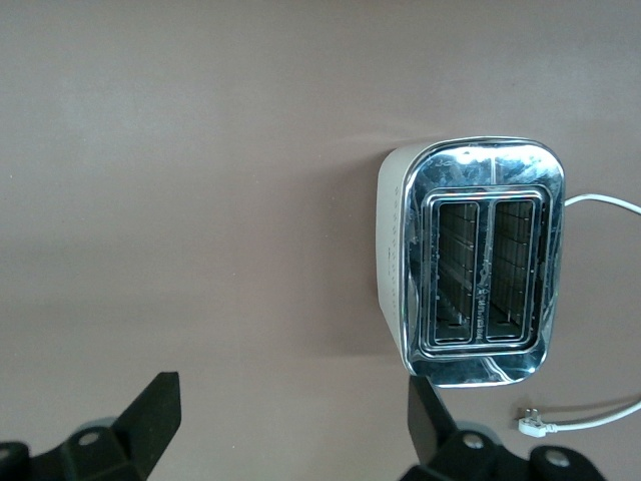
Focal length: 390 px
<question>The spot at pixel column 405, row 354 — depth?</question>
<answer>Measured from the camera, the spot at pixel column 405, row 354 is 39.1 centimeters away.</answer>
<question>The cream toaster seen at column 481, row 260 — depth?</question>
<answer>Measured from the camera, the cream toaster seen at column 481, row 260 is 37.1 centimeters away.</answer>
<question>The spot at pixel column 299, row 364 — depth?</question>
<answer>Measured from the camera, the spot at pixel column 299, row 364 is 58.3 centimeters away.</answer>
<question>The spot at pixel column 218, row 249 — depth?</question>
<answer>Measured from the camera, the spot at pixel column 218, row 249 is 54.1 centimeters away.</answer>
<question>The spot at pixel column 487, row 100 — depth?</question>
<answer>Measured from the camera, the spot at pixel column 487, row 100 is 50.5 centimeters away.</answer>
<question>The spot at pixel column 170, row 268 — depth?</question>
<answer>Measured from the camera, the spot at pixel column 170, row 268 is 54.5 centimeters away.</answer>
